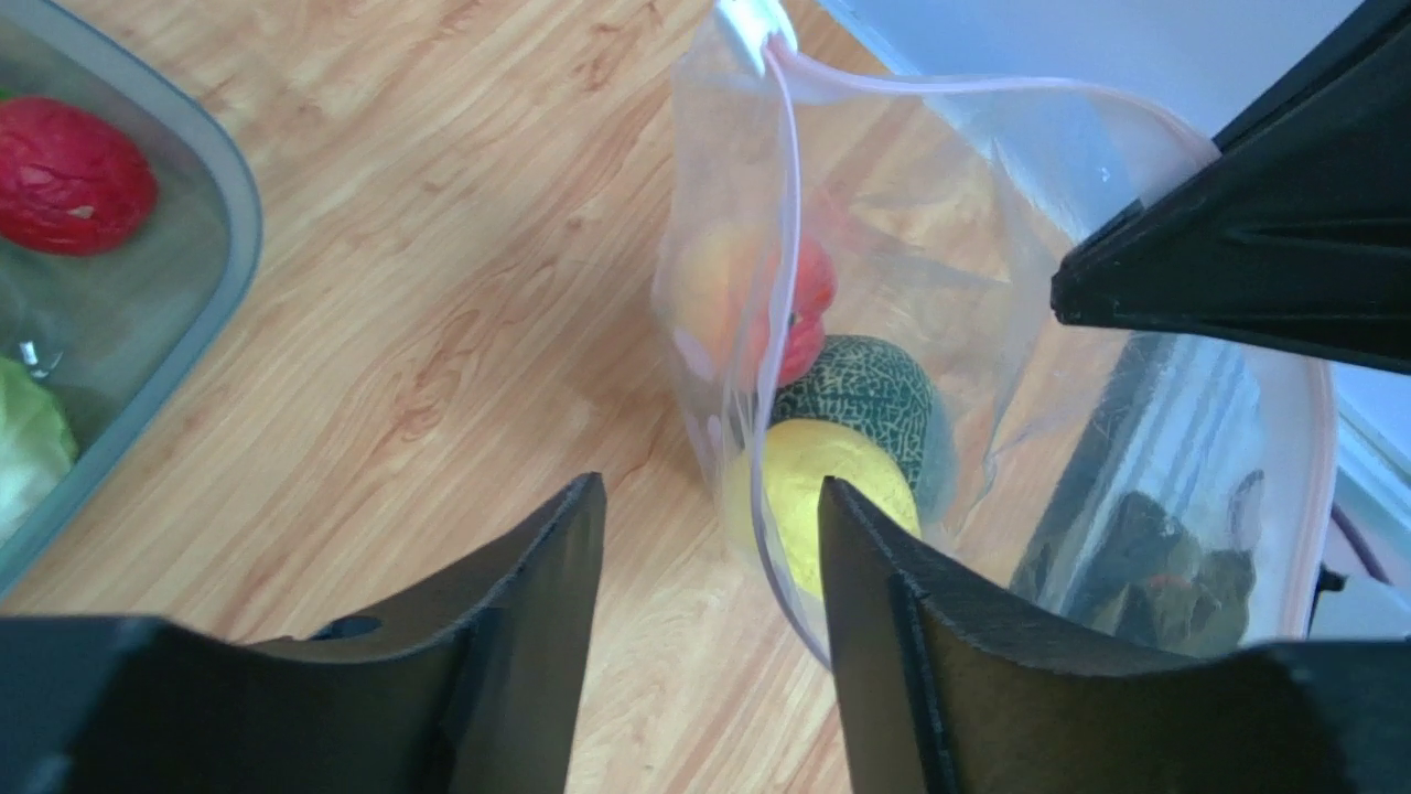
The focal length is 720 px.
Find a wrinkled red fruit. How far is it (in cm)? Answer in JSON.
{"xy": [75, 172], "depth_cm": 30.7}
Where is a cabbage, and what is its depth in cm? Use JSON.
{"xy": [36, 437], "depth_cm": 28.8}
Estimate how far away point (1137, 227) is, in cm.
14.7
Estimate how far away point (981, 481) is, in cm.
48.7
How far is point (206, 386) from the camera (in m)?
0.360
